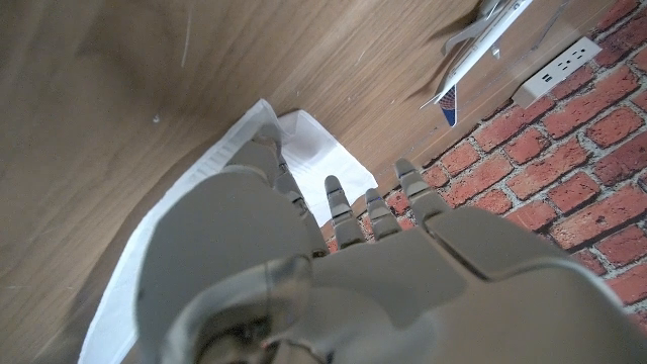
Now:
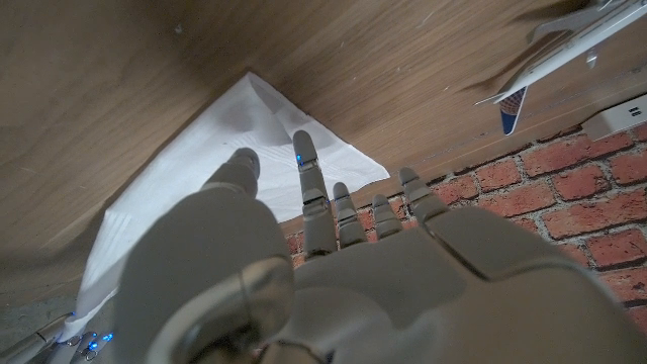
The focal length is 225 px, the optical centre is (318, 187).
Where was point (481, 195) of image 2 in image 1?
[452, 180]
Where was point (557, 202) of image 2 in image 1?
[514, 168]
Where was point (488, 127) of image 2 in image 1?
[438, 122]
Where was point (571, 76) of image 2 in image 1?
[488, 65]
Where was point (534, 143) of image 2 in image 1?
[480, 122]
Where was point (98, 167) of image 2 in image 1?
[87, 261]
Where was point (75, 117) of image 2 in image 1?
[63, 220]
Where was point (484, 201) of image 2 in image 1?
[456, 184]
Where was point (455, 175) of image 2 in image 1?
[424, 168]
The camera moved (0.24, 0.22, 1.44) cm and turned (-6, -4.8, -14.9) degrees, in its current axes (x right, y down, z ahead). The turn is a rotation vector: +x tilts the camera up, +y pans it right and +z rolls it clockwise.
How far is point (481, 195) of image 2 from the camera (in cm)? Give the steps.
Same point in image 1: (452, 180)
Lens distortion: small
With the camera's turn undone = (452, 180) rotated by (6, 4.8, 14.9) degrees = (479, 195)
Shift in x = 479 - 481 = -2 px, too small to triangulate
Estimated depth ~ 59.0 cm
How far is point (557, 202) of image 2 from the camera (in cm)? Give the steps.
Same point in image 1: (514, 168)
Lens distortion: small
With the camera's turn undone = (514, 168) rotated by (6, 4.8, 14.9) degrees = (552, 200)
Shift in x = 552 - 557 = -5 px, too small to triangulate
Estimated depth ~ 52.5 cm
